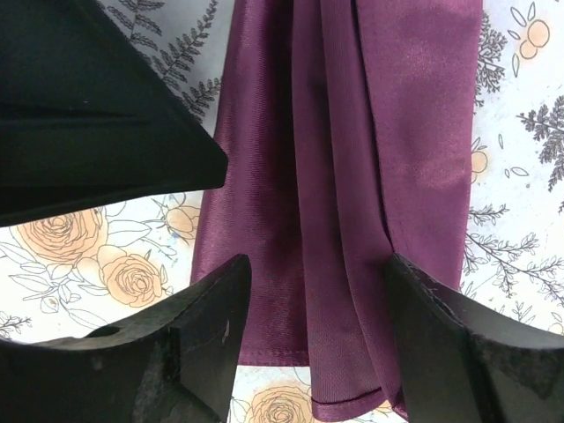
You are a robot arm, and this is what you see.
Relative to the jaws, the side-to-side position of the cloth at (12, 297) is 14.3cm to the left.
